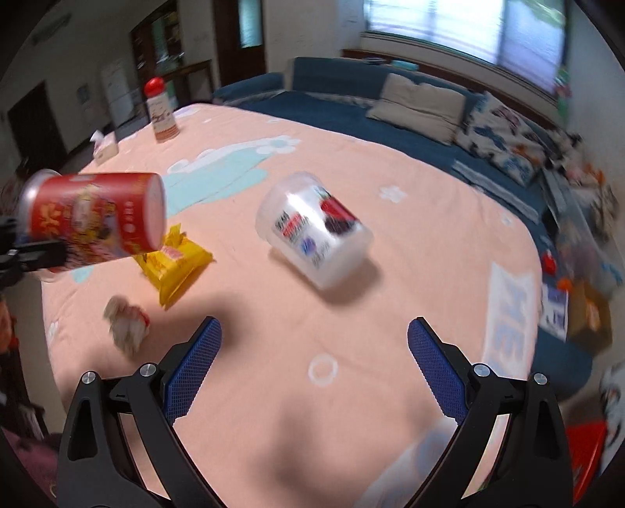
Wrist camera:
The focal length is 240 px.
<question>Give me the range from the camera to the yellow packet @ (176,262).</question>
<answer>About 230mm.</answer>
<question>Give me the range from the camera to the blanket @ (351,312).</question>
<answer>About 229mm.</answer>
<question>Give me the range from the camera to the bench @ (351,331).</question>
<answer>About 216mm.</answer>
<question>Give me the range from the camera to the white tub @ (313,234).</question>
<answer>About 204mm.</answer>
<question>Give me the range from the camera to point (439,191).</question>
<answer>About 358mm.</answer>
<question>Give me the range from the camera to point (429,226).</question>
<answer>About 305mm.</answer>
